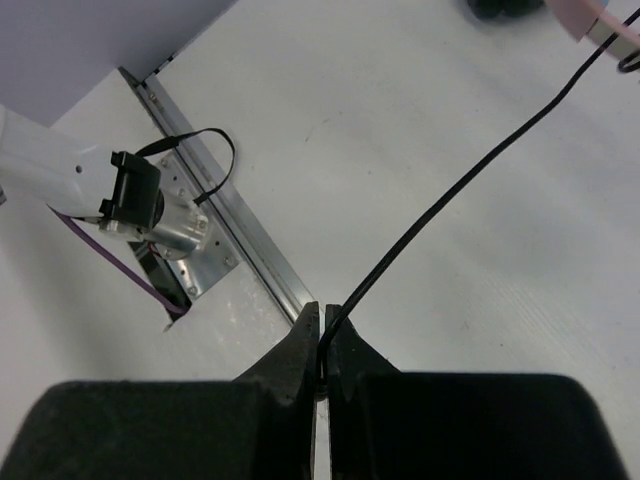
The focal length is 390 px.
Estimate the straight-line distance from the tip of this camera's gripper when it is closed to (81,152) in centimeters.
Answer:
29.7

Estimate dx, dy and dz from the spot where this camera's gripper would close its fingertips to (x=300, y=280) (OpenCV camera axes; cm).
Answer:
(-2.7, 2.2, 32.5)

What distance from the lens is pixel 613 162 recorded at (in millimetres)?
408

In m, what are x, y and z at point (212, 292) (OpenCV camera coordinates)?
(-0.141, 0.062, 0.494)

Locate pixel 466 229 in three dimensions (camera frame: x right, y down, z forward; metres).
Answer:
(0.157, -0.015, 0.435)

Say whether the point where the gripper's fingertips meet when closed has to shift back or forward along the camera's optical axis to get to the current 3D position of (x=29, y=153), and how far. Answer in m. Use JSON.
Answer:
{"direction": "forward", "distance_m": 0.147}

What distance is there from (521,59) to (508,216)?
0.191 metres

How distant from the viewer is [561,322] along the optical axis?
1.287 feet

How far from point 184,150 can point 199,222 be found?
0.403 feet

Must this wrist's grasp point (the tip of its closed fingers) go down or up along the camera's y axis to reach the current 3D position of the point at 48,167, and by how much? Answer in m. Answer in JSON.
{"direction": "up", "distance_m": 0.083}

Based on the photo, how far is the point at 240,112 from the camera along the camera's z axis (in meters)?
0.546

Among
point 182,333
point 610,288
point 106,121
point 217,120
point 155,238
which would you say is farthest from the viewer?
point 106,121

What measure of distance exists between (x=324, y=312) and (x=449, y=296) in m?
0.332

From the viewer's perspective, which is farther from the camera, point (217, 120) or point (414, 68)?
point (217, 120)

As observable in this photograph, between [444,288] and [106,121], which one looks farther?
[106,121]

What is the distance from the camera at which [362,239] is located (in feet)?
1.522

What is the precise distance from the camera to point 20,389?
1.798 feet

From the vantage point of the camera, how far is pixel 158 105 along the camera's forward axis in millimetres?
588

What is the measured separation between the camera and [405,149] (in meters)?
0.472

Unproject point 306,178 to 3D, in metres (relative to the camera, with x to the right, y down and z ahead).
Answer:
(-0.023, -0.081, 0.499)

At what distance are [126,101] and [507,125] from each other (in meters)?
0.536

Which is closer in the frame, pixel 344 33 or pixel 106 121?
pixel 344 33

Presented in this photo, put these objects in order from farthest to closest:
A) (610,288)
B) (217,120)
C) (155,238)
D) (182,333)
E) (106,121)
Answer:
(106,121)
(217,120)
(182,333)
(155,238)
(610,288)

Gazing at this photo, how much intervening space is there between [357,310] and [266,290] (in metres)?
0.114

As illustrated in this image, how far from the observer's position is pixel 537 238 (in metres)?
0.413

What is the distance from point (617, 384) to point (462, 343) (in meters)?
0.143

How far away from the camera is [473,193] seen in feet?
1.444
